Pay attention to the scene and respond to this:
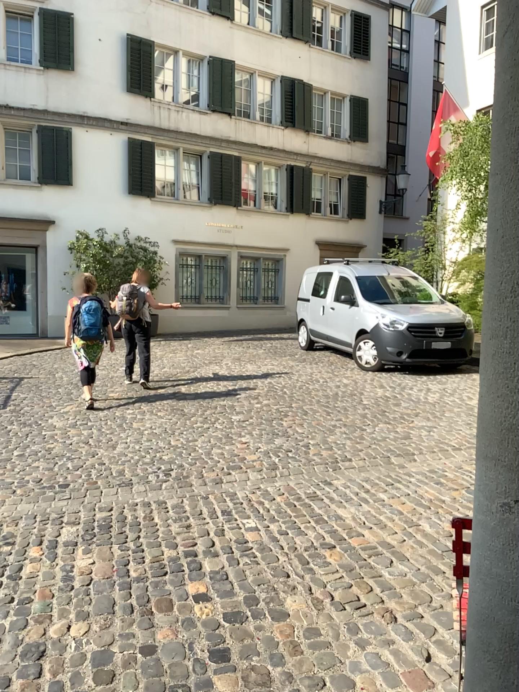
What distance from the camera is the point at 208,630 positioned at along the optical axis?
96.2 inches

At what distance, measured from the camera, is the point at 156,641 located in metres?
2.37

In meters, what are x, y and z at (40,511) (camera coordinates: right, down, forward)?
(-1.41, 1.07, 3.72)

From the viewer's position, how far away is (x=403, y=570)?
9.48 feet

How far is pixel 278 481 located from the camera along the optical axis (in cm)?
427

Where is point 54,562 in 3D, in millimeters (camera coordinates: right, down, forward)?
(-1093, 1155, 3062)

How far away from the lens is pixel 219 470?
451 centimetres

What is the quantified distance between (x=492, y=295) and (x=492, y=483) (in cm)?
37

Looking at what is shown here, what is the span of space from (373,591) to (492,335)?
1.96m

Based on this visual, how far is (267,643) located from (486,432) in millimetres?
1622

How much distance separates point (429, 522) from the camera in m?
3.49

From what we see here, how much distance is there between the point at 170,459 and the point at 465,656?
3.72 meters

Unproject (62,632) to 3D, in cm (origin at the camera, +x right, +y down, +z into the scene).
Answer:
(-84, 122, 244)

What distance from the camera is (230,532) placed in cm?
342

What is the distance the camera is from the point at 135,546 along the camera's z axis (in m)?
3.24

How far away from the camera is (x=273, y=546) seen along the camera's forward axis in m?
3.23
